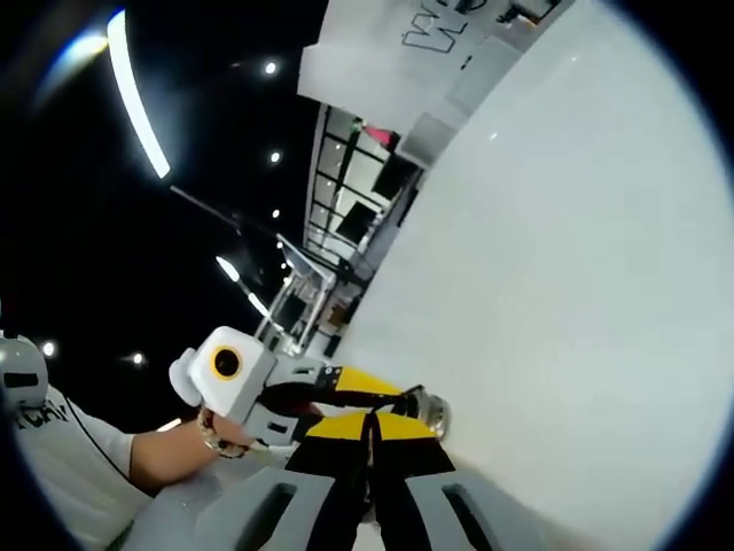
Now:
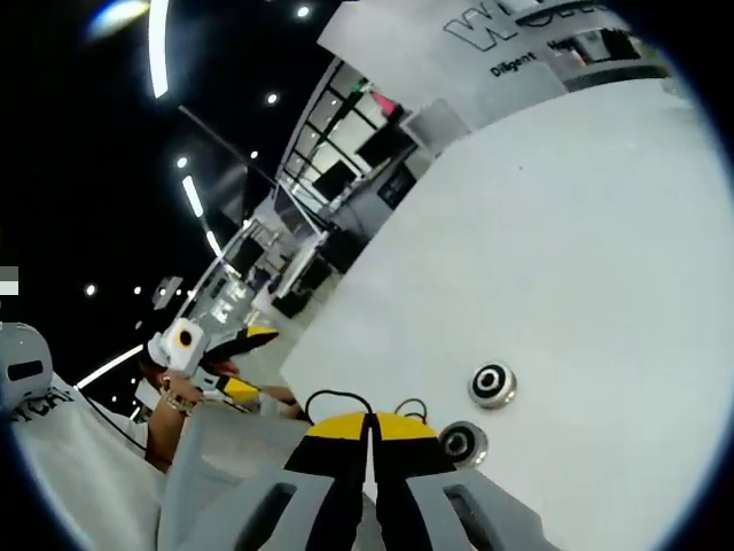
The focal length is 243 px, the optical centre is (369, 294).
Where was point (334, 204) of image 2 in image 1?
[362, 245]
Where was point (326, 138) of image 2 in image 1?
[342, 183]
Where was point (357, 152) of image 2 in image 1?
[373, 189]
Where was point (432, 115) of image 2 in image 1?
[423, 132]
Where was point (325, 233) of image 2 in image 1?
[332, 276]
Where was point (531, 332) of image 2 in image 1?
[478, 331]
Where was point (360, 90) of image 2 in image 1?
[357, 129]
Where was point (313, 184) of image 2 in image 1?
[337, 230]
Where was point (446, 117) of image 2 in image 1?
[437, 130]
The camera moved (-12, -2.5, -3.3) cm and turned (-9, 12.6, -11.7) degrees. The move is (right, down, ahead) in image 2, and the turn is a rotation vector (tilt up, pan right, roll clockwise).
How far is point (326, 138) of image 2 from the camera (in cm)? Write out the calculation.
Same point in image 1: (342, 183)
Lens distortion: too large to triangulate
Depth ≈ 362.4 cm
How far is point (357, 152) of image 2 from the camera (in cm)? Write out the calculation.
Same point in image 1: (373, 189)
Lens distortion: too large to triangulate
Depth ≈ 346.1 cm
